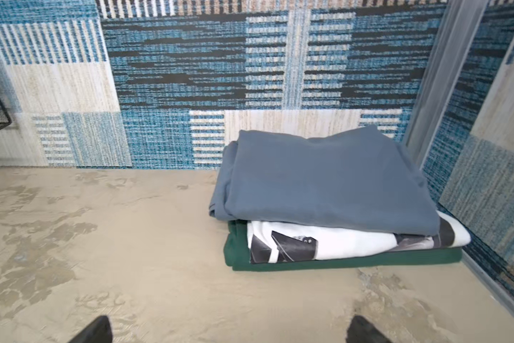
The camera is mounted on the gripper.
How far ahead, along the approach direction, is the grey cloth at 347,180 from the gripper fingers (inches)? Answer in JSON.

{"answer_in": 7.7}

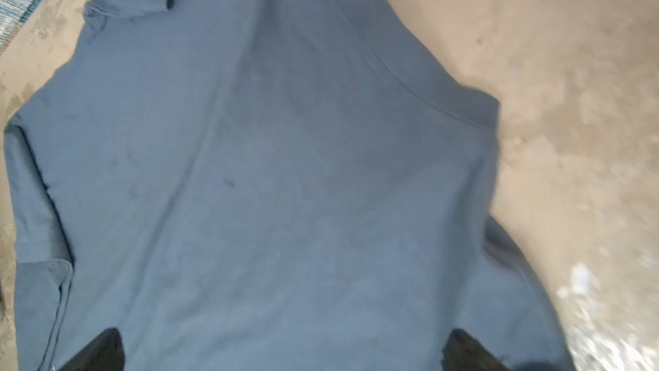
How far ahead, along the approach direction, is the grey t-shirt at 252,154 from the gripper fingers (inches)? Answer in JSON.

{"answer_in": 7.6}

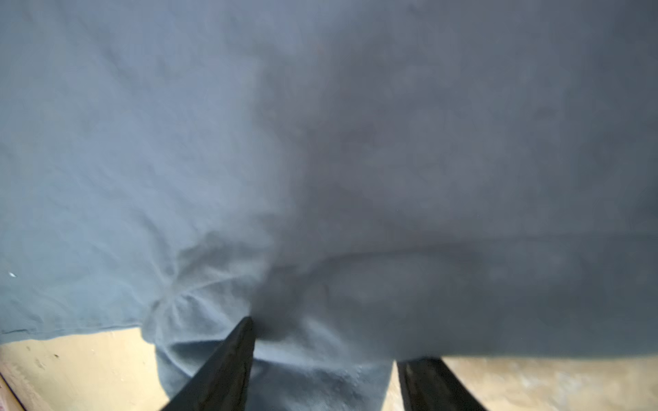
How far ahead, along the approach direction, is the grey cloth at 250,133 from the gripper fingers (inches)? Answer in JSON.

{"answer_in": 1.1}

